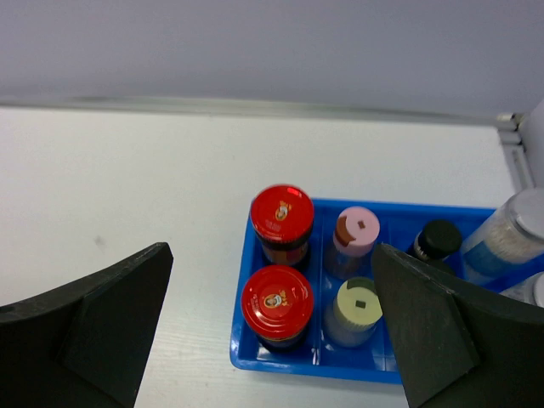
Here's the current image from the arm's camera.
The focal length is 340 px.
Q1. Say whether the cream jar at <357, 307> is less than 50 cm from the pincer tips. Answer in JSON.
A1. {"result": true}

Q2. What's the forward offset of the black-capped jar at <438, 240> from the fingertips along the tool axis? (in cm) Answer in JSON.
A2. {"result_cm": 12.0}

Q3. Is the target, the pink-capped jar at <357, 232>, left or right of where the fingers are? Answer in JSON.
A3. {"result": "right"}

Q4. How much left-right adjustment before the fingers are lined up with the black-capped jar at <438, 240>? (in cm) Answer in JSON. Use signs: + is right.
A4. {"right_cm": 17.7}

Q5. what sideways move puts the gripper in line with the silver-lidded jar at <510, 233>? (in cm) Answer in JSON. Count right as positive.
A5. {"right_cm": 23.6}

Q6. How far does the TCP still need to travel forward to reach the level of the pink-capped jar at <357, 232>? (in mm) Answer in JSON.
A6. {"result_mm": 129}

